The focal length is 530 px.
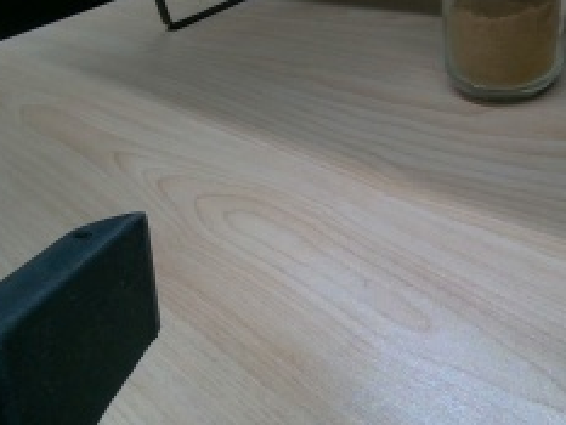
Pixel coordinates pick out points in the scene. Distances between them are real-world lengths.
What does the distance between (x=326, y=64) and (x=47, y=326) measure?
0.44 m

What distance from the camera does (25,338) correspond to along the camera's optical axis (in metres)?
0.07

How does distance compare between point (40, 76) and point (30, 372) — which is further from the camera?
point (40, 76)

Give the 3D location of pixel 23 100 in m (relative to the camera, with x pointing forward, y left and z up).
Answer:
(0.543, 0.246, 0.108)

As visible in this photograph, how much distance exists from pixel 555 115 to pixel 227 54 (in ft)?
1.11

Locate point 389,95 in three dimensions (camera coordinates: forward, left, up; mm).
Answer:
(407, -85, 92)

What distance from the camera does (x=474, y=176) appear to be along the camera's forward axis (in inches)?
11.92

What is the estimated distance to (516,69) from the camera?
346 mm

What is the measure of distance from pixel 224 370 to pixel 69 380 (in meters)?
0.16

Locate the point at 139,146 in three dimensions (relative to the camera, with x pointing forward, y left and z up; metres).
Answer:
(0.418, 0.106, 0.050)

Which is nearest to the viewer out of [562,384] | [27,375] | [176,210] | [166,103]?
[27,375]

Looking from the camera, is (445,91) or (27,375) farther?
(445,91)

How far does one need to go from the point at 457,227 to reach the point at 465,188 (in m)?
0.04

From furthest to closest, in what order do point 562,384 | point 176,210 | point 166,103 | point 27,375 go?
point 166,103, point 176,210, point 562,384, point 27,375

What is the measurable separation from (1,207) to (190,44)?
0.29m

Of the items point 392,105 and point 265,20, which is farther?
point 265,20

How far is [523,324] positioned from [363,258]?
85mm

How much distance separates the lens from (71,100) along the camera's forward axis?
20.48 inches

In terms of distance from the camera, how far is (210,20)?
0.66 metres

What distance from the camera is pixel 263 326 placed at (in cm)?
24.6

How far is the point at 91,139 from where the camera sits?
444 mm

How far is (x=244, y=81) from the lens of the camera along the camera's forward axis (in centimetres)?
48.4

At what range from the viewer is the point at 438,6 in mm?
564
